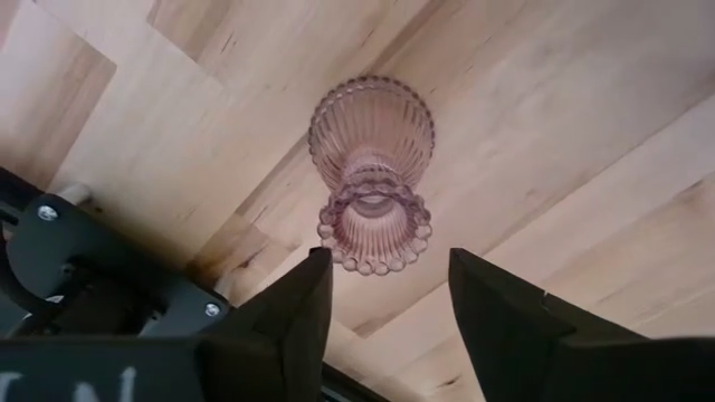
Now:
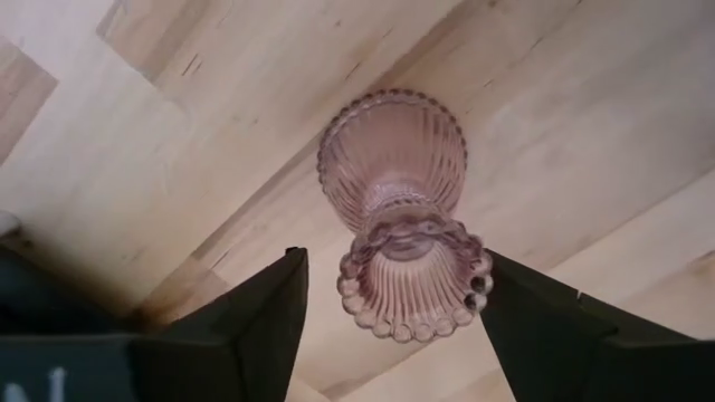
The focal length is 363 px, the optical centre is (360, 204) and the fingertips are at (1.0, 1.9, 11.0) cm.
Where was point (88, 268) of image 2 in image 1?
[149, 228]
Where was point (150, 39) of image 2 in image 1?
[191, 22]
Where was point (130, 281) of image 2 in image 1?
[185, 238]
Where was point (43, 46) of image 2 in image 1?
[103, 35]
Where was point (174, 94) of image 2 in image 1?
[214, 69]
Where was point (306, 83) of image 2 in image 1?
[326, 51]
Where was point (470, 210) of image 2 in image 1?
[476, 156]
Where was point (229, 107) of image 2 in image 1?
[261, 77]
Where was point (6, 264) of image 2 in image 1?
[83, 226]
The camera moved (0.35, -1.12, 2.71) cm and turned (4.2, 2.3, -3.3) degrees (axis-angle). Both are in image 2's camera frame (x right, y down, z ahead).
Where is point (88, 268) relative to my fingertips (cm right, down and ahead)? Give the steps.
Same point in image 1: (149, 228)
Lens distortion: small
Without the rotation = (149, 228) rotated by (-4.2, -2.3, 3.3) degrees = (126, 243)
Parallax in x = 126 − 88 = 38 px
Pixels from centre = 126 − 360 = -234 px
Depth = (focal length × move right − pixels from centre × move ahead) / parallax = (363 × 0.35 − (-234) × 2.71) / 38 = (127.05 − (-634.14)) / 38 = 761.19 / 38 = 20.0 cm
Right of the camera ≈ -15.2 cm
Down from the camera ≈ 3.6 cm
From the fingertips = (right, down, depth) − fingertips = (-15.2, 3.6, 20.0) − (1.0, 1.9, 11.0) = (-16.2, 1.7, 9.0) cm
Between the fingers? no
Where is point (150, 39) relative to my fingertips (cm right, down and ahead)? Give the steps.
Same point in image 1: (191, 22)
Lens distortion: small
Without the rotation = (191, 22) rotated by (-4.2, -2.3, 3.3) degrees = (189, 42)
Parallax in x = 189 − 150 = 39 px
Pixels from centre = 189 − 360 = -171 px
Depth = (focal length × move right − pixels from centre × move ahead) / parallax = (363 × 0.35 − (-171) × 2.71) / 39 = (127.05 − (-463.41)) / 39 = 590.46 / 39 = 15.1 cm
Right of the camera ≈ -8.9 cm
Down from the camera ≈ -7.0 cm
From the fingertips = (right, down, depth) − fingertips = (-8.9, -7.0, 15.1) − (1.0, 1.9, 11.0) = (-9.9, -8.9, 4.1) cm
Between the fingers? no
